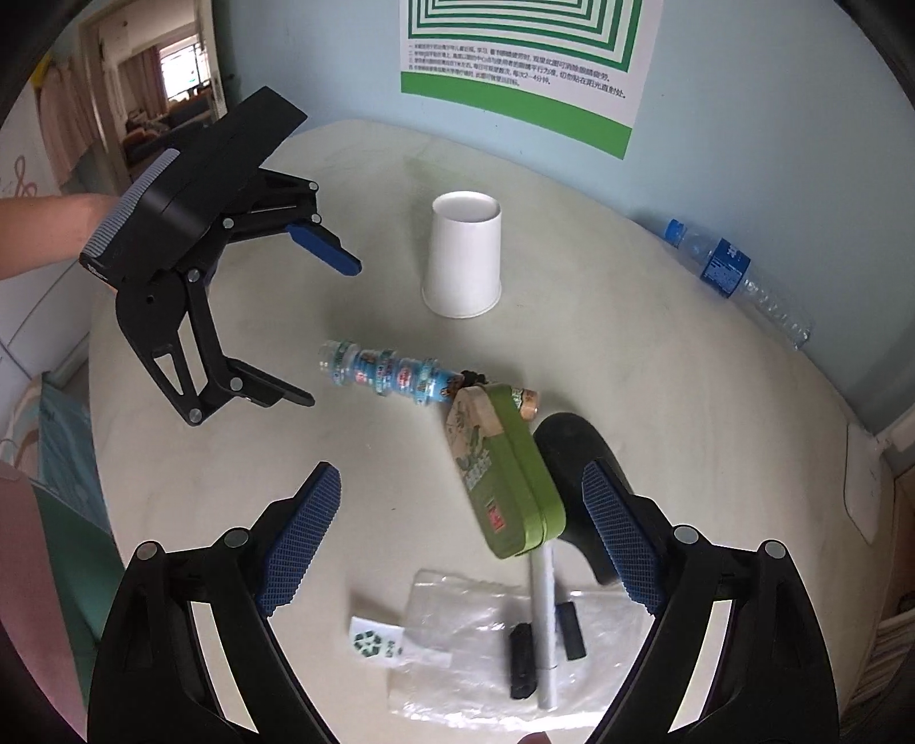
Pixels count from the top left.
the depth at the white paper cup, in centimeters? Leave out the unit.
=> 26.6
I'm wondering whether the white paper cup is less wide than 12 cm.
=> Yes
